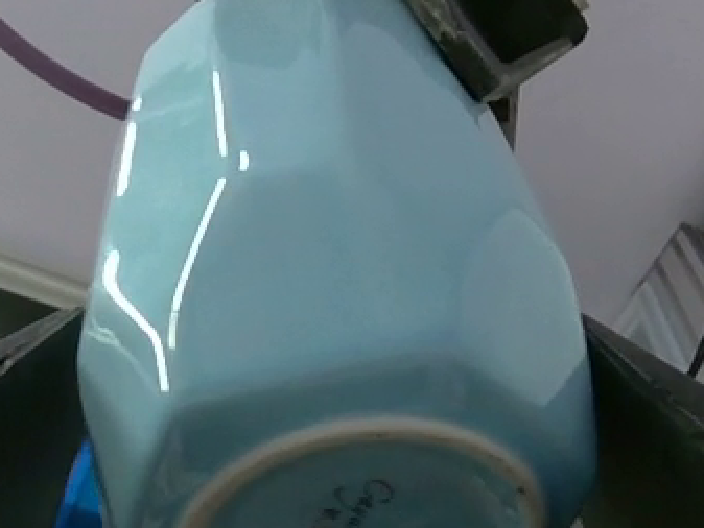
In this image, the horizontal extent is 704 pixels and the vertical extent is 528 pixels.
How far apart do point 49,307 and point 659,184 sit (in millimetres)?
647

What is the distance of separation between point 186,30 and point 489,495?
0.350 ft

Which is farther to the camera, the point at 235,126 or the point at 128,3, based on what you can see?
the point at 128,3

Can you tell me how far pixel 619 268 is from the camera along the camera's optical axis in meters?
0.83

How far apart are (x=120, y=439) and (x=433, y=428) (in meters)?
0.04

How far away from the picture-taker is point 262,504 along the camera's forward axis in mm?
93

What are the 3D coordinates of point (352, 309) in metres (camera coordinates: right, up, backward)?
(0.000, -0.005, -0.091)

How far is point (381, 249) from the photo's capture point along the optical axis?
9.6 centimetres

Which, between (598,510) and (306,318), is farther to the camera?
(598,510)

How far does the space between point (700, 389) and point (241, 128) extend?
7.0cm

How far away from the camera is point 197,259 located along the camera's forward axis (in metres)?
0.10

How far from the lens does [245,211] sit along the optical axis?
101mm

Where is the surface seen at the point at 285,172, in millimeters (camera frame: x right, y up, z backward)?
(-9, 12, -104)

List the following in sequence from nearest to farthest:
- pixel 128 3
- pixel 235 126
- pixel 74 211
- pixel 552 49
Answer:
1. pixel 235 126
2. pixel 552 49
3. pixel 128 3
4. pixel 74 211

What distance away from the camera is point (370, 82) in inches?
4.90

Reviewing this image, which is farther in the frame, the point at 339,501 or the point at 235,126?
the point at 235,126

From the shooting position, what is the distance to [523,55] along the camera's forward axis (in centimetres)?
20.8

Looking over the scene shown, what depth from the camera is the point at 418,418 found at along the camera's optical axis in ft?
0.29

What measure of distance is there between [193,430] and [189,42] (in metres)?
0.09

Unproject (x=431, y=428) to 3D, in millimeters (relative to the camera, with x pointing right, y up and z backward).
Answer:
(8, -17, -88)

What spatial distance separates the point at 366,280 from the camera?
93mm

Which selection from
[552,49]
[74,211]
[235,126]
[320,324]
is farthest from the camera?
[74,211]
